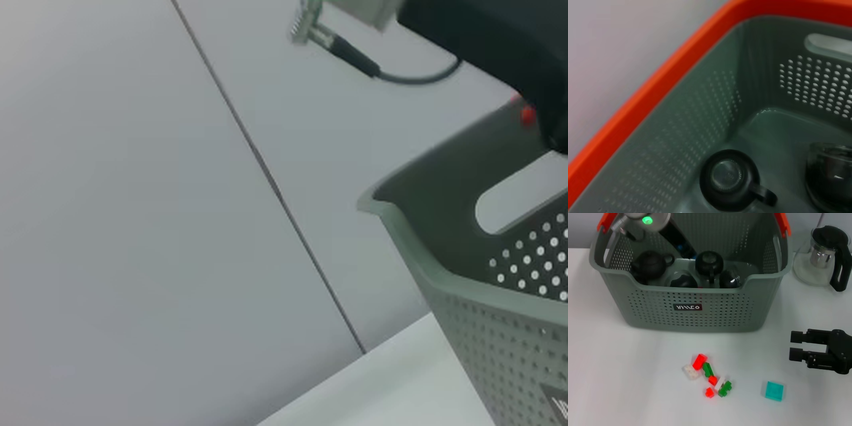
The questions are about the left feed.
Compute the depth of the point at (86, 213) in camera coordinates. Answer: 83.7 cm
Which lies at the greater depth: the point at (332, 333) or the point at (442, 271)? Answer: The point at (332, 333)
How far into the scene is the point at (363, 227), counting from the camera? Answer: 91.4 cm
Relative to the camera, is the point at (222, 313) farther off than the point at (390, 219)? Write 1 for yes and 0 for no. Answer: 1
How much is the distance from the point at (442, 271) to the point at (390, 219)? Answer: 4.0 cm
